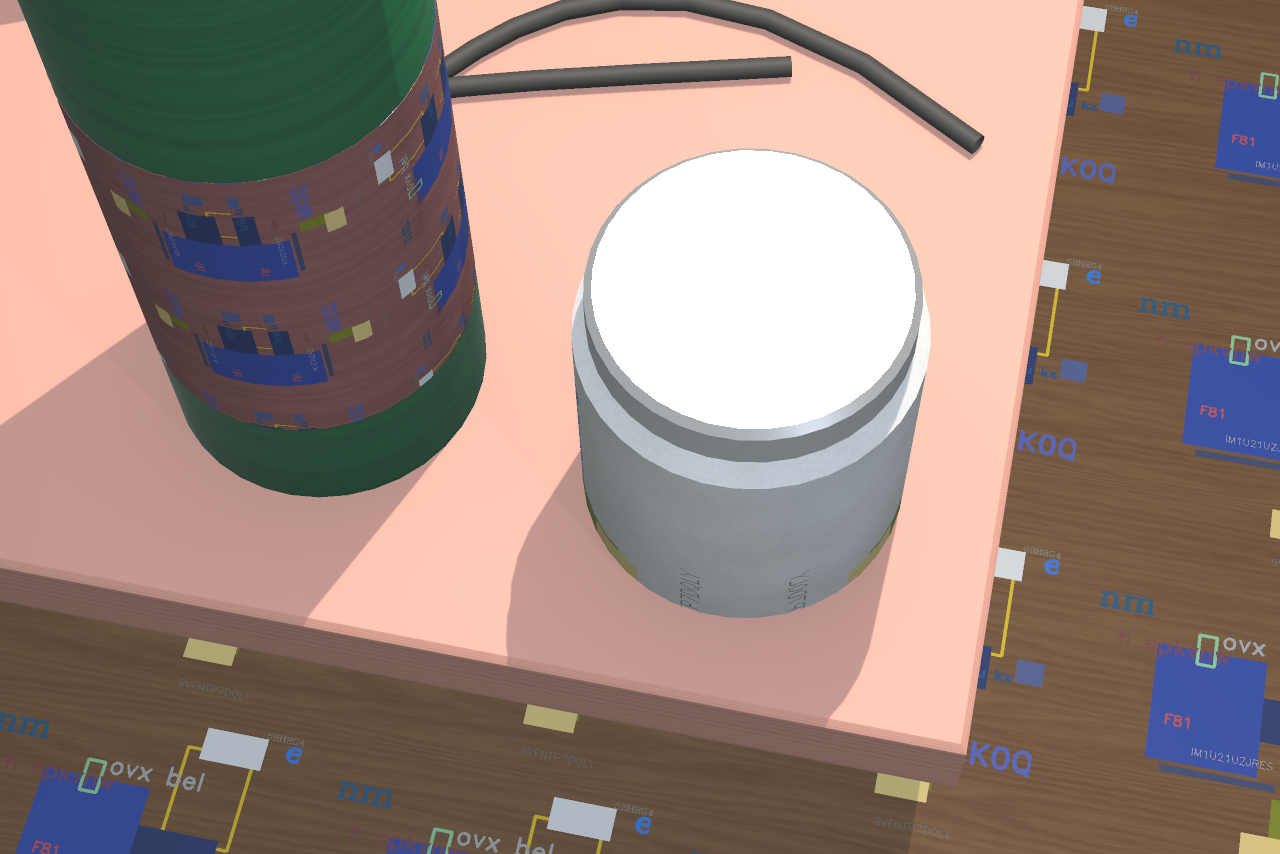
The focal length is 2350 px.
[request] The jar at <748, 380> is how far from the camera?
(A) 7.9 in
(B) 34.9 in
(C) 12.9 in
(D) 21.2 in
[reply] (D) 21.2 in
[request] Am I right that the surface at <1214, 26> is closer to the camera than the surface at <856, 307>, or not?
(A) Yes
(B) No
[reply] (B) No
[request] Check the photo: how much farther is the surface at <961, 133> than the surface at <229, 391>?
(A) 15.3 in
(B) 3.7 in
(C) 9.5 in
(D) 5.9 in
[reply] (B) 3.7 in
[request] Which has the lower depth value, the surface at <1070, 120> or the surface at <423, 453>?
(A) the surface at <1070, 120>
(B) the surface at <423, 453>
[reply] (B) the surface at <423, 453>
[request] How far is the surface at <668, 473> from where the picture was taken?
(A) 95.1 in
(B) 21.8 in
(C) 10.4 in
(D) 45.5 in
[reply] (B) 21.8 in
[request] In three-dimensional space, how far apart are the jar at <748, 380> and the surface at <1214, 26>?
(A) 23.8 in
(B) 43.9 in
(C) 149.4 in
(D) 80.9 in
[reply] (B) 43.9 in
